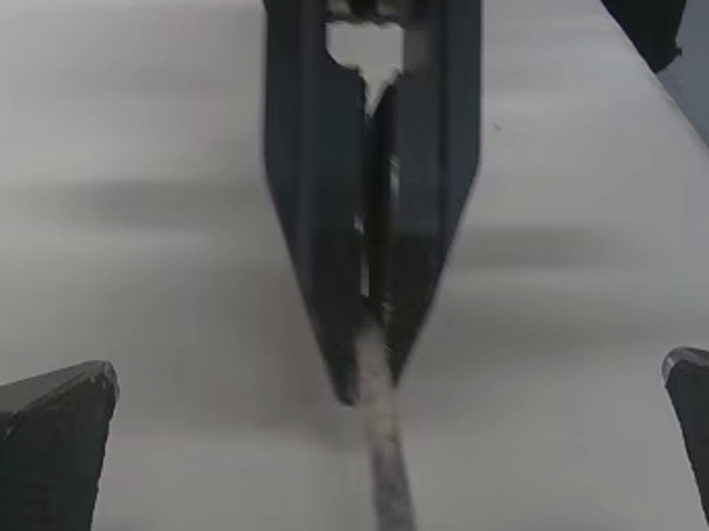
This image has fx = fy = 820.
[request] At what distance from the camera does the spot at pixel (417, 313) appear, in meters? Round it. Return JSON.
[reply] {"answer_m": 0.12}
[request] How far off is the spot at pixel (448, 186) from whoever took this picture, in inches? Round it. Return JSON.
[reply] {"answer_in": 5}
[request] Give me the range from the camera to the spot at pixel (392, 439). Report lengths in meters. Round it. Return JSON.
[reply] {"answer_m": 0.12}
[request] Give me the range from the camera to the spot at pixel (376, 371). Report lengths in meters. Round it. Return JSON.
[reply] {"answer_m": 0.12}
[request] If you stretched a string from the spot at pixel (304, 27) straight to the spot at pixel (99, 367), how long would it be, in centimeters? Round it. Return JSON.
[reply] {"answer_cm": 6}
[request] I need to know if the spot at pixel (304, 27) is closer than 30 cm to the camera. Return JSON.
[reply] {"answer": true}
